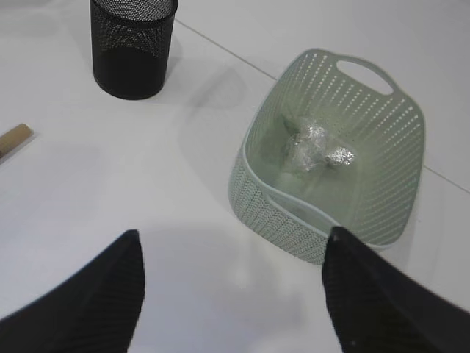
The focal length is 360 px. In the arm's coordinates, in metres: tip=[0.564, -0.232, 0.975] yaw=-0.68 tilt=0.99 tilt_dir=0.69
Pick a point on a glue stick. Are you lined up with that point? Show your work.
Glue stick: at (11, 140)
Where the gripper would land, going straight down: (154, 319)
Gap right in the image ≈ -0.139 m
Gap up in the image ≈ 0.147 m
Image right, in the arm's axes = (cos(yaw), sin(yaw)) = (cos(-0.68), sin(-0.68)) = (0.778, -0.629)
Image up, in the arm's axes = (-sin(yaw), cos(yaw)) = (0.629, 0.778)
Move = gap right · image right + gap up · image up = -0.139 · (0.778, -0.629) + 0.147 · (0.629, 0.778) = (-0.016, 0.202) m
New position = tip + move = (0.564, -0.232) + (-0.016, 0.202) = (0.548, -0.030) m
Length of the move = √((-0.016)² + 0.202²) = 0.203 m
Lined up (within 0.02 m)? 0.203 ≥ 0.02, so no
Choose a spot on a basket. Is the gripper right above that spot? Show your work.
Basket: at (396, 190)
Where the gripper would land, going straight down: (154, 319)
Gap right in the image ≈ 0.212 m
Gap up in the image ≈ 0.113 m
Image right, in the arm's axes = (cos(yaw), sin(yaw)) = (cos(-0.68), sin(-0.68)) = (0.778, -0.629)
Image up, in the arm's axes = (-sin(yaw), cos(yaw)) = (0.629, 0.778)
Move = gap right · image right + gap up · image up = 0.212 · (0.778, -0.629) + 0.113 · (0.629, 0.778) = (0.236, -0.045) m
New position = tip + move = (0.564, -0.232) + (0.236, -0.045) = (0.800, -0.277) m
Length of the move = √(0.236² + (-0.045)²) = 0.240 m
Lined up (within 0.02 m)? 0.240 ≥ 0.02, so no
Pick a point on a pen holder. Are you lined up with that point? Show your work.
Pen holder: at (133, 45)
Where the gripper would land, going straight down: (154, 319)
Gap right in the image ≈ -0.049 m
Gap up in the image ≈ 0.232 m
Image right, in the arm's axes = (cos(yaw), sin(yaw)) = (cos(-0.68), sin(-0.68)) = (0.778, -0.629)
Image up, in the arm's axes = (-sin(yaw), cos(yaw)) = (0.629, 0.778)
Move = gap right · image right + gap up · image up = -0.049 · (0.778, -0.629) + 0.232 · (0.629, 0.778) = (0.108, 0.211) m
New position = tip + move = (0.564, -0.232) + (0.108, 0.211) = (0.672, -0.021) m
Length of the move = √(0.108² + 0.211²) = 0.237 m
Lined up (within 0.02 m)? 0.237 ≥ 0.02, so no
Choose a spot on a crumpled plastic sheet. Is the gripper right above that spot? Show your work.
Crumpled plastic sheet: at (315, 146)
Where the gripper would land, going straight down: (154, 319)
Gap right in the image ≈ 0.148 m
Gap up in the image ≈ 0.167 m
Image right, in the arm's axes = (cos(yaw), sin(yaw)) = (cos(-0.68), sin(-0.68)) = (0.778, -0.629)
Image up, in the arm's axes = (-sin(yaw), cos(yaw)) = (0.629, 0.778)
Move = gap right · image right + gap up · image up = 0.148 · (0.778, -0.629) + 0.167 · (0.629, 0.778) = (0.220, 0.037) m
New position = tip + move = (0.564, -0.232) + (0.220, 0.037) = (0.784, -0.195) m
Length of the move = √(0.220² + 0.037²) = 0.223 m
Lined up (within 0.02 m)? 0.223 ≥ 0.02, so no
